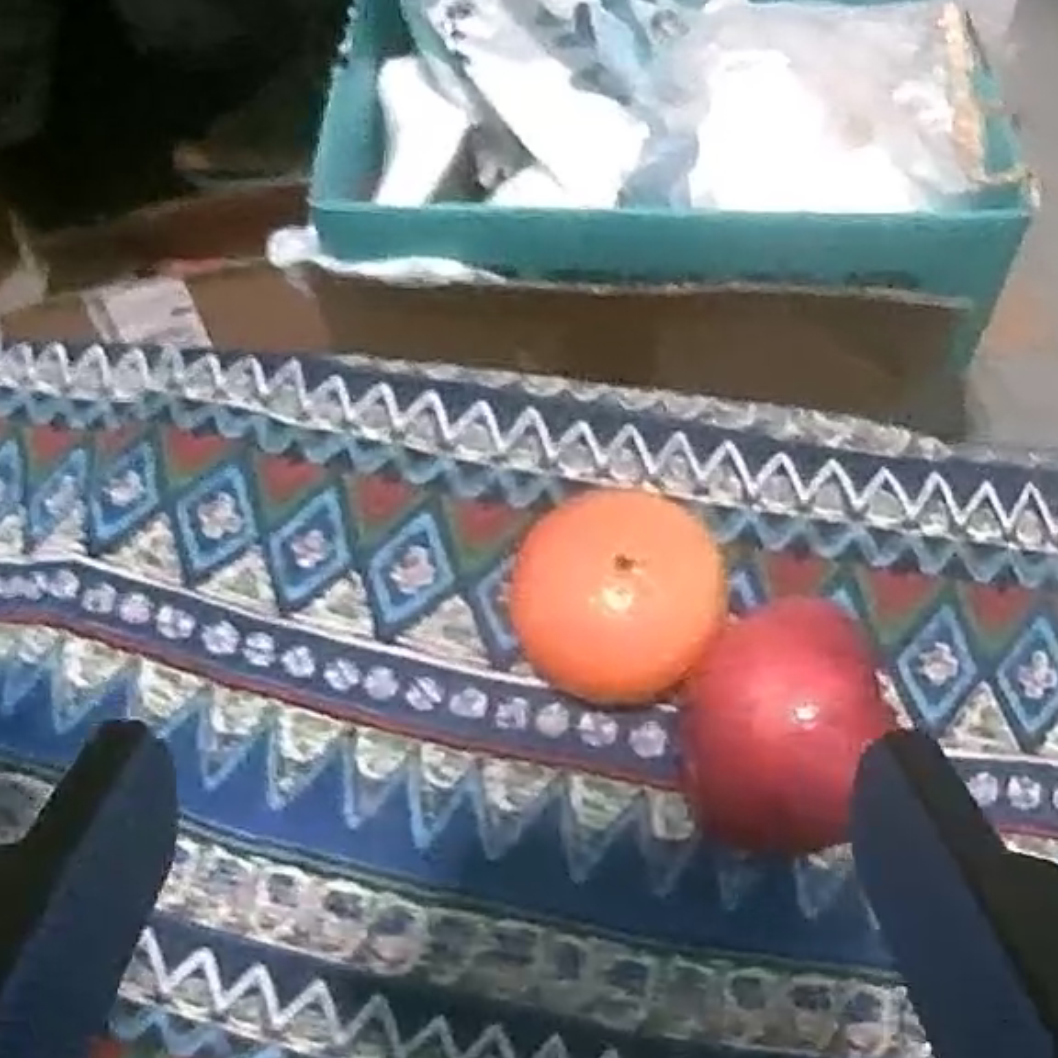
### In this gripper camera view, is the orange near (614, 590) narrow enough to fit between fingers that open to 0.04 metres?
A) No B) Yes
A) No

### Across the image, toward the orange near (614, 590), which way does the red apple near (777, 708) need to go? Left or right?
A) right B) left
B) left

